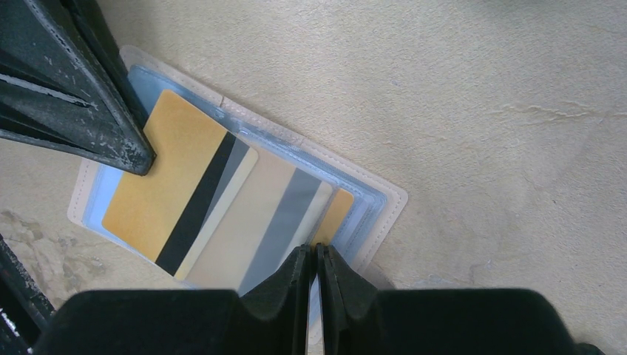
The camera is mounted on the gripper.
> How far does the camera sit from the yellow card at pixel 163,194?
0.159 metres
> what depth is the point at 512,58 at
0.135 metres
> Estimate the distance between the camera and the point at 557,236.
0.152 metres
